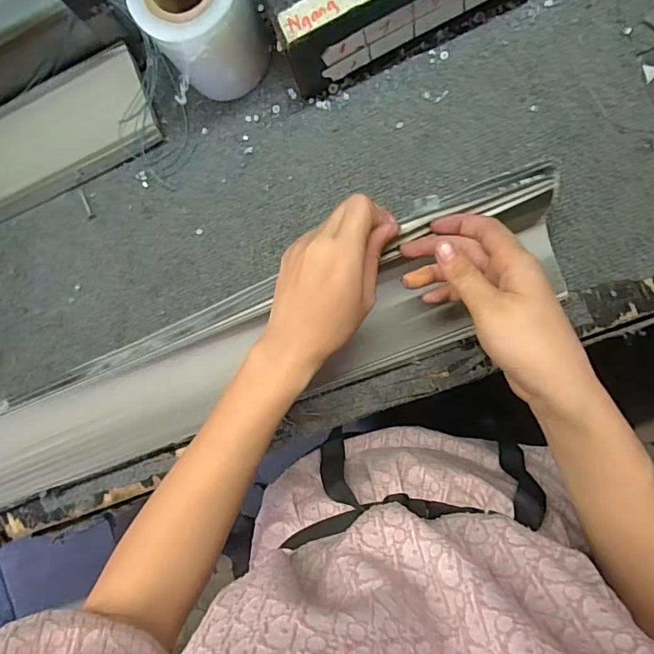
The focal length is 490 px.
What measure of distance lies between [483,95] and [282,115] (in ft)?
0.577

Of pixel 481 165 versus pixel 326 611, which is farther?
pixel 481 165

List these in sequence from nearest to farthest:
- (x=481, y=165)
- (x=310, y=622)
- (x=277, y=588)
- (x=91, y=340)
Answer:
(x=310, y=622)
(x=277, y=588)
(x=481, y=165)
(x=91, y=340)

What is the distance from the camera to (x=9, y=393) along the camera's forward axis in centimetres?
48.1

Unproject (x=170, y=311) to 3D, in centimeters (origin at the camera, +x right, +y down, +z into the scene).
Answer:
(-15.0, -1.5, 46.0)

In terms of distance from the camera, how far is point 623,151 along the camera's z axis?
0.409 metres

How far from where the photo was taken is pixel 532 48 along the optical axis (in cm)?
41.8

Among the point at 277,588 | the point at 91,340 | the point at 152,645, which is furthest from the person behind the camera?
the point at 91,340

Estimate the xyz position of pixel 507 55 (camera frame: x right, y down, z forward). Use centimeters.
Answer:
(15.1, -22.9, 42.1)

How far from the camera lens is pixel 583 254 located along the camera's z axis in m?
0.415

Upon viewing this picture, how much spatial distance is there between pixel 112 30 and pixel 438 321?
0.383 meters

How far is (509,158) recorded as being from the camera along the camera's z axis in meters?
0.421

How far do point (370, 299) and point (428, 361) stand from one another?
0.111 meters

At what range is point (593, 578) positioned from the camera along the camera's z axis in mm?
304

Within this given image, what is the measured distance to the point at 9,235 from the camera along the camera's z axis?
1.582ft

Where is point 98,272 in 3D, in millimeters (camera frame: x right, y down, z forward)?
(-223, -54, 470)

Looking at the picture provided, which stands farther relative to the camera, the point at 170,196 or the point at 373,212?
the point at 170,196

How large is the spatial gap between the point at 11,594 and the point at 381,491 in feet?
5.298

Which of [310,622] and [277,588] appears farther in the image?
[277,588]

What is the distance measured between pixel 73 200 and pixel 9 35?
0.459 ft

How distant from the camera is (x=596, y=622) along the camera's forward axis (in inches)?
8.70

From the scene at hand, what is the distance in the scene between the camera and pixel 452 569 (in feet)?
0.825

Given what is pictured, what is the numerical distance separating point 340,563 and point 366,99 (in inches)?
14.68
